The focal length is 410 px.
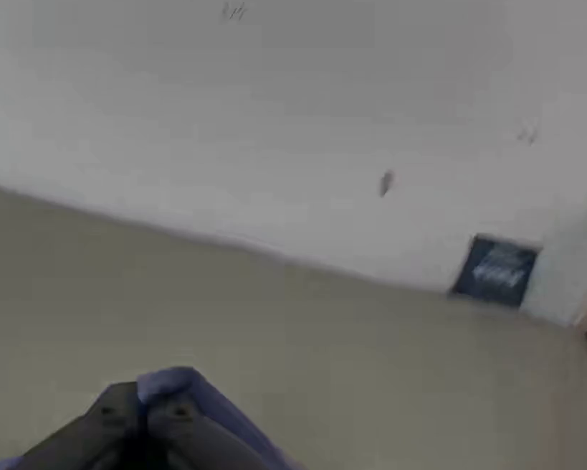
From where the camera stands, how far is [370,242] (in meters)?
0.891

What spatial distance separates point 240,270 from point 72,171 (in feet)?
1.666

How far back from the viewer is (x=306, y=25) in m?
0.700

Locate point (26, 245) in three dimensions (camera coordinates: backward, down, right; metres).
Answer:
(-0.682, 0.028, -0.520)

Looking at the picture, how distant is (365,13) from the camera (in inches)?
26.80

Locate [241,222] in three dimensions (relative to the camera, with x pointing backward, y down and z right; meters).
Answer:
(-0.901, -0.027, -0.115)

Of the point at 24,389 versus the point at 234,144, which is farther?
the point at 234,144

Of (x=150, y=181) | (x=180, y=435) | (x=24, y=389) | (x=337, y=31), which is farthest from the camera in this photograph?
(x=150, y=181)

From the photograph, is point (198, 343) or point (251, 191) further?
point (251, 191)

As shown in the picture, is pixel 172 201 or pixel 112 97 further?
pixel 172 201

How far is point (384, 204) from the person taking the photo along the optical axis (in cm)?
84.9

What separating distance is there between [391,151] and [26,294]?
2.378 feet

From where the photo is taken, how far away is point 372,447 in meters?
0.487

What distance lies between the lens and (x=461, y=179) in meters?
0.807

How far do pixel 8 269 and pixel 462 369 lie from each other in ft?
2.665

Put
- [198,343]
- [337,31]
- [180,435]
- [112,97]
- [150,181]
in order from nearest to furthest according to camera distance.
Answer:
[180,435]
[198,343]
[337,31]
[112,97]
[150,181]

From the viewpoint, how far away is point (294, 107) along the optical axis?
0.777m

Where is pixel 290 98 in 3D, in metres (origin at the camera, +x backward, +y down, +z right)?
(-0.768, -0.259, 0.004)

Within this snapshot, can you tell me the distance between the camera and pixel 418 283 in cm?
92.2

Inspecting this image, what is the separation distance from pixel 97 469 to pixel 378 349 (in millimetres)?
621

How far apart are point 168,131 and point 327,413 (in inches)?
24.84

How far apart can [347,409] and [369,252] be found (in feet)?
1.388

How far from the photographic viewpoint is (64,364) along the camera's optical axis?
0.479 meters
